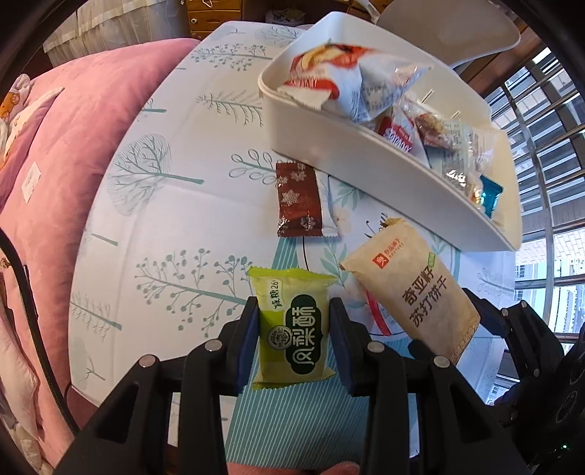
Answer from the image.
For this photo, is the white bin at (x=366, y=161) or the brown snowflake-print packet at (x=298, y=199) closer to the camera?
white bin
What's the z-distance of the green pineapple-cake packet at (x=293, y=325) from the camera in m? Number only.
0.112
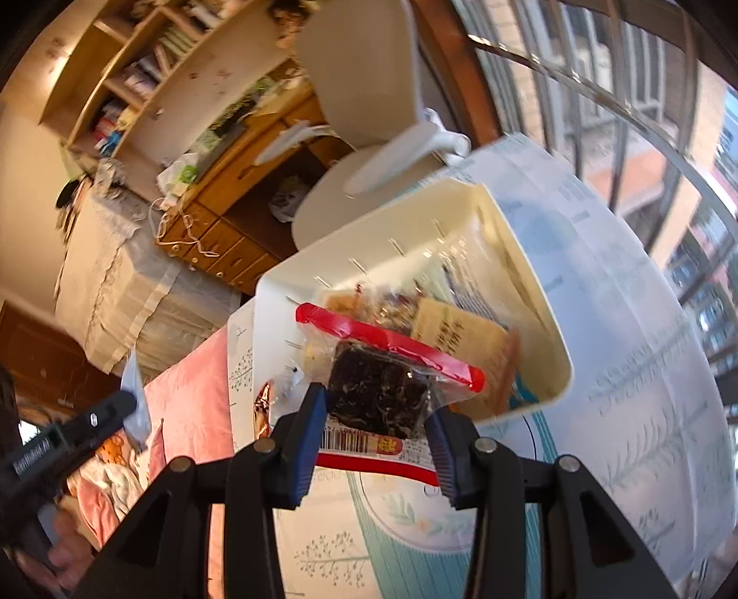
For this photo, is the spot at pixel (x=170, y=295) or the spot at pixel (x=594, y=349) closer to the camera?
spot at pixel (x=594, y=349)
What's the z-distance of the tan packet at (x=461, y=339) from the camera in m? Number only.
0.223
